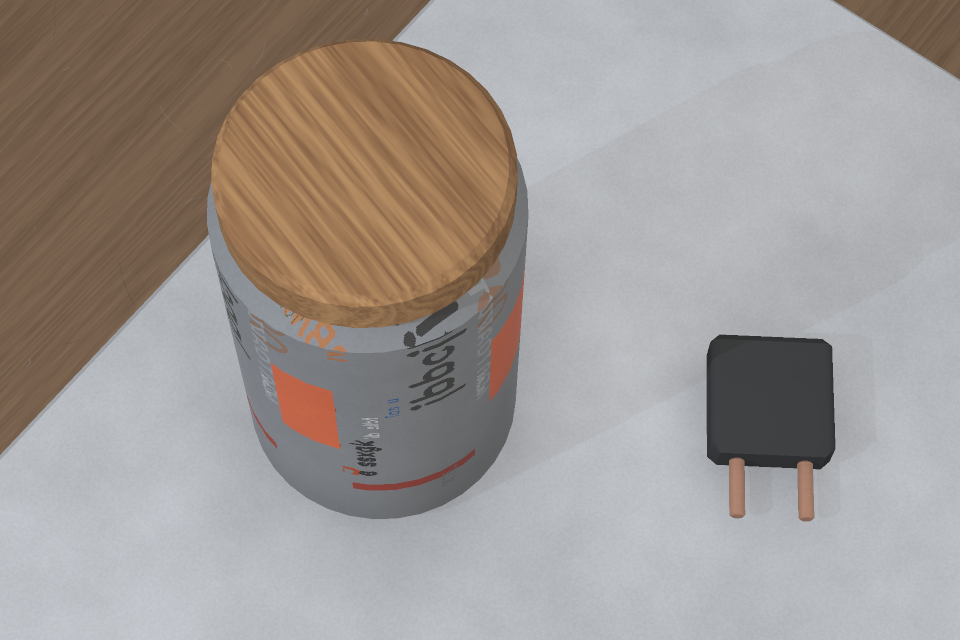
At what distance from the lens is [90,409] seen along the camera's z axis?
57.7 cm

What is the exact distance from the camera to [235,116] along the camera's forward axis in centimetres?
45.9

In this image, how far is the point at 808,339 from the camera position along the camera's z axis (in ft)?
1.886

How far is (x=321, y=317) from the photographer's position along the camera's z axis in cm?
44.9

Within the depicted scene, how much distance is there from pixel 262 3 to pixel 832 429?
3.177ft

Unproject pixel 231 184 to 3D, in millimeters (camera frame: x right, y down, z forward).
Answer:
(-55, -30, 452)

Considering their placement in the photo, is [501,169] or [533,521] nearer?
[501,169]

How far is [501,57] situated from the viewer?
0.628 metres

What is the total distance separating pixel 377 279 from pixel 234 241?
1.31 inches

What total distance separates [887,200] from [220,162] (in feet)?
0.779

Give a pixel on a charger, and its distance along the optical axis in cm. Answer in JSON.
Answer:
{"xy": [770, 410], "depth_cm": 56.3}

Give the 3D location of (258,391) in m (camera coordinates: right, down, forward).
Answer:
(-0.056, 0.018, 0.513)

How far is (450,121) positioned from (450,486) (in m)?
0.128

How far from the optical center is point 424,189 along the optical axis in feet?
1.481

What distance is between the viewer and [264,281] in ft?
1.468

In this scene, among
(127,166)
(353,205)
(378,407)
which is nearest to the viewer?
(353,205)

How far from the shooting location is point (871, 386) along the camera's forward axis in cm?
58.3

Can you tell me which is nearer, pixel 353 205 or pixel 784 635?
pixel 353 205
